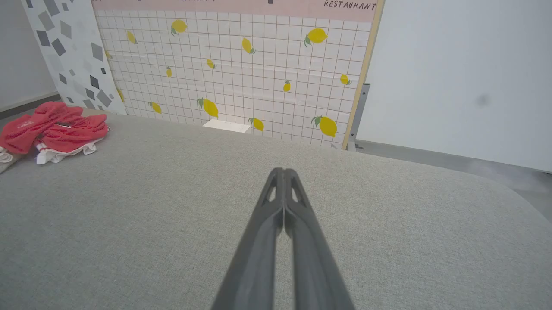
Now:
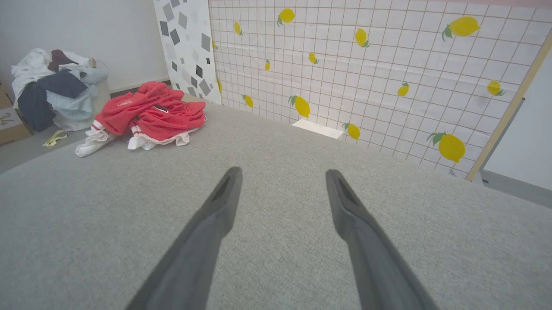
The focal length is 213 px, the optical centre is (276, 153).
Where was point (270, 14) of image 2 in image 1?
[162, 24]
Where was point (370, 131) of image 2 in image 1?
[271, 122]
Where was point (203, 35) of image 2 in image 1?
[93, 45]
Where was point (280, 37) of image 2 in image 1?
[176, 45]
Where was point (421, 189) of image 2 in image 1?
[280, 152]
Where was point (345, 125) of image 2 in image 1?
[250, 119]
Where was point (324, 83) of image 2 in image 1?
[226, 85]
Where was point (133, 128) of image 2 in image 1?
[39, 145]
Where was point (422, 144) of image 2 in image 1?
[309, 127]
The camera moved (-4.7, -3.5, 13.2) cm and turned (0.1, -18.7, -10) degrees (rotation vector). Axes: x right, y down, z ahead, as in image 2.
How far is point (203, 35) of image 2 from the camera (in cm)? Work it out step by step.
In image 1: (93, 45)
Lens distortion: too large to triangulate
Depth by eye ≈ 113.9 cm
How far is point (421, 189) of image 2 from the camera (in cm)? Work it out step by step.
In image 1: (280, 152)
Lens distortion: small
With the camera's turn undone = (280, 152) rotated by (-0.1, 18.7, 10) degrees = (352, 159)
Shift in x = 352 - 421 = -69 px
Pixels from centre = 352 - 276 = 76 px
Depth = (focal length * move right - pixels from centre * move ahead) / shift = (213 * (-4.7) - 76 * 13.2) / (-69) = (-1001.1 - 1003.2) / (-69) = -2004.3 / (-69) = 29.0 cm
